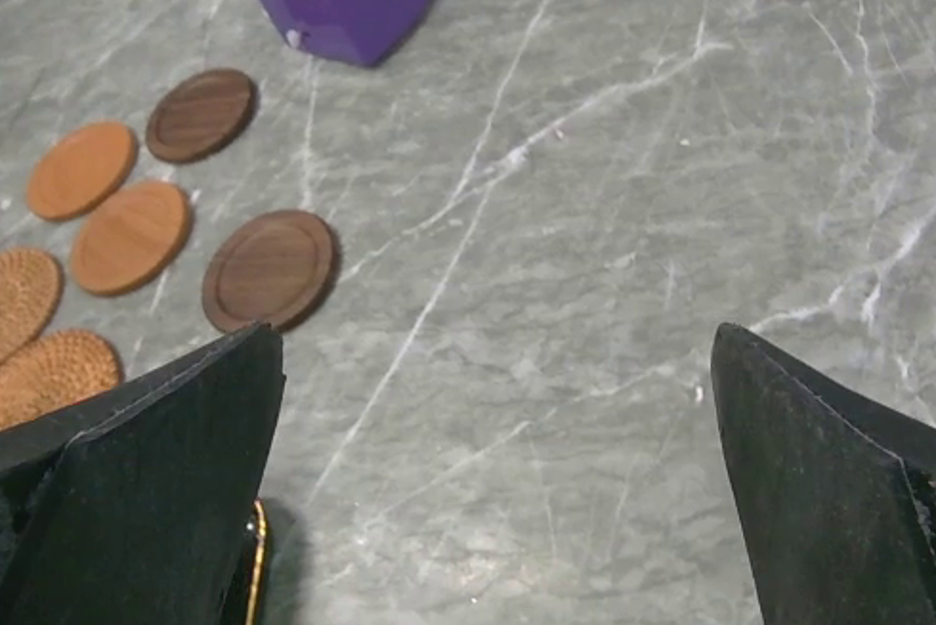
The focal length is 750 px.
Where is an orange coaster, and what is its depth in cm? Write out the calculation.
Pixel: (85, 167)
Edges: (35, 211), (129, 130)
Apparent span = √((129 − 35)² + (211 − 130)²) = 124 px
Real span ≈ 9.0 cm
Depth = focal length × real span ÷ apparent span = 750 × 9.0 ÷ 124 = 54.4 cm
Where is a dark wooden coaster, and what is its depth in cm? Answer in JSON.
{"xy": [272, 270], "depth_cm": 45.5}
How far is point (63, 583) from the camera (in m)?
0.08
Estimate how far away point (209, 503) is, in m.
0.11
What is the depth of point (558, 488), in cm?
34.8
